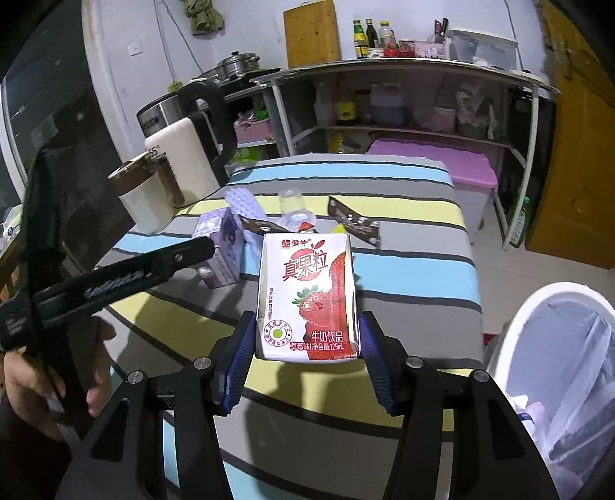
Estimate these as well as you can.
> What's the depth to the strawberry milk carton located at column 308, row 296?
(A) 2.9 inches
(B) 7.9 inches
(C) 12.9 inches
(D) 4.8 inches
D
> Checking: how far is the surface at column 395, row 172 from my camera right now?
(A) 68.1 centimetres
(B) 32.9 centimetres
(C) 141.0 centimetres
B
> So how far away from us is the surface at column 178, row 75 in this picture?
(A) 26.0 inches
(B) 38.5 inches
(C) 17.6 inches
B
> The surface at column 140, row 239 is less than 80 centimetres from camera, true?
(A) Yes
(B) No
A
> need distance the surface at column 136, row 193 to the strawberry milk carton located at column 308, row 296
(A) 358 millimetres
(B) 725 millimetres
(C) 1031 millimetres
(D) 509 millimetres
A
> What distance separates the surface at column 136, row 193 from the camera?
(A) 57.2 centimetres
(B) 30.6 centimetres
B
